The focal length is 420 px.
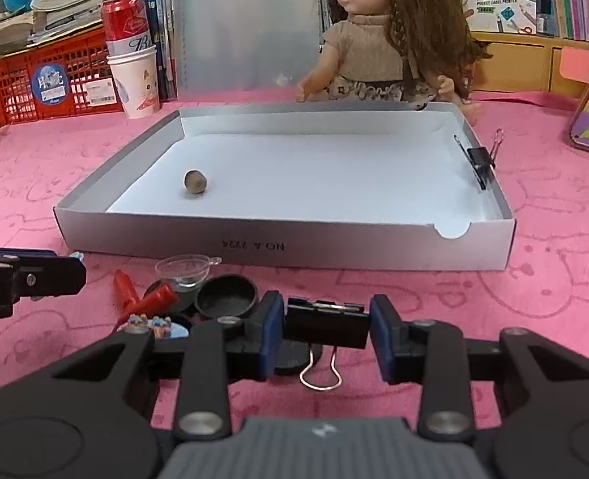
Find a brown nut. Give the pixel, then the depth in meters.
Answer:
(196, 182), 0.332 meters

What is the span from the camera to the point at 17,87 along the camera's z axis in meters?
0.665

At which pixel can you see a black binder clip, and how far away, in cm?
(327, 322), 13.0 cm

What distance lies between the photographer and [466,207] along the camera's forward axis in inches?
11.02

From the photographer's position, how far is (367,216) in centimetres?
28.8

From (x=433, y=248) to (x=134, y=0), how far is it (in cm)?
51.6

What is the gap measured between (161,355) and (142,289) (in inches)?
6.63

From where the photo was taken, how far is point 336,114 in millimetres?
418

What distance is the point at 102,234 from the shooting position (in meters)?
0.267

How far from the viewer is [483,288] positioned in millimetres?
218

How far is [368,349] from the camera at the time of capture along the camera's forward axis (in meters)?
0.195

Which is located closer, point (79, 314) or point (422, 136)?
point (79, 314)

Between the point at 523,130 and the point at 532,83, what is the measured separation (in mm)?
141

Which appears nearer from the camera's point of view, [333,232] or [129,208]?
[333,232]

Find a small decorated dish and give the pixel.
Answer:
(149, 326)

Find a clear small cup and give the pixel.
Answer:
(187, 270)

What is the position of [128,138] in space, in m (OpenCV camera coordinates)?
(-0.213, -0.124, 0.498)

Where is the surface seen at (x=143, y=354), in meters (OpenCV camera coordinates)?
(-0.031, 0.024, 0.081)

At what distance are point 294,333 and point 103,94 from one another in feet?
2.129

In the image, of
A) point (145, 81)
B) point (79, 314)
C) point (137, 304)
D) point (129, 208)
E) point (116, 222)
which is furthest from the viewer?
point (145, 81)

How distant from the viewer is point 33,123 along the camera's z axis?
668 millimetres
